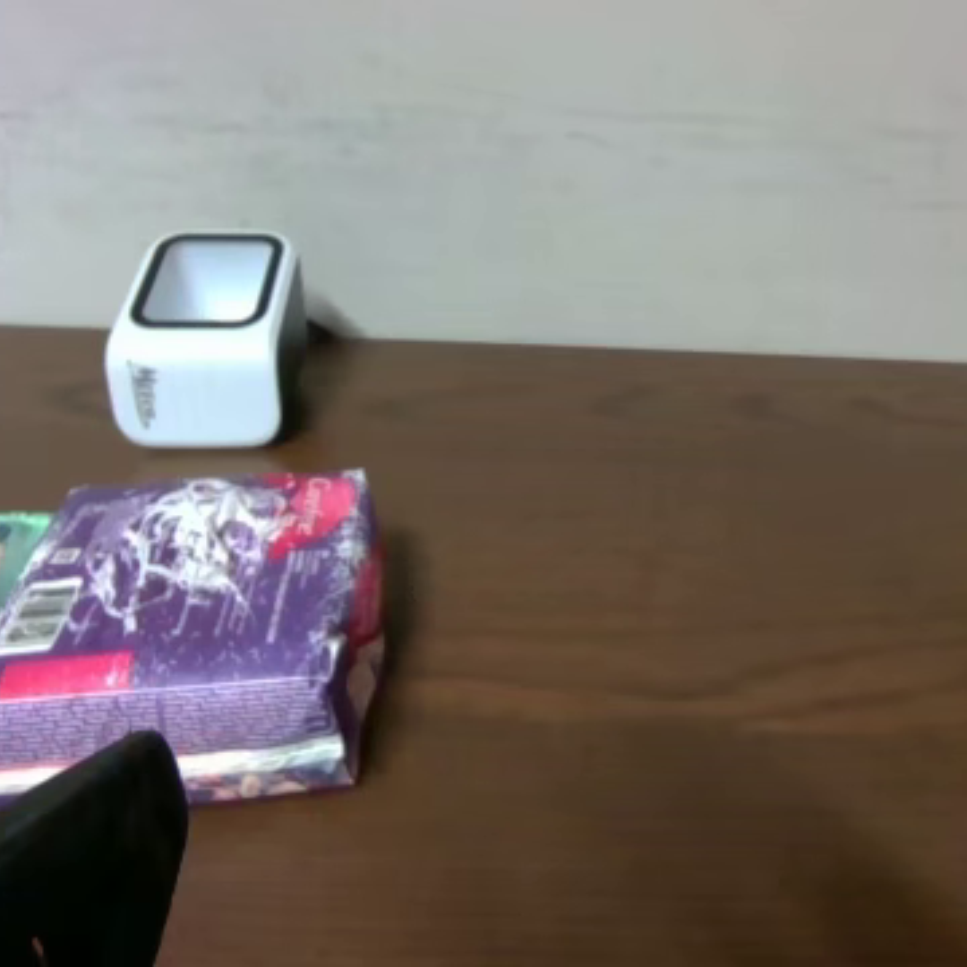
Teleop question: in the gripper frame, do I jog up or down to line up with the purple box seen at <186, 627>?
It's down in the gripper's frame.
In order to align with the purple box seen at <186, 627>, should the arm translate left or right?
Left for the purple box seen at <186, 627>.
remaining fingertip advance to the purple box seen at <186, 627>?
15.3 centimetres along the approach axis.
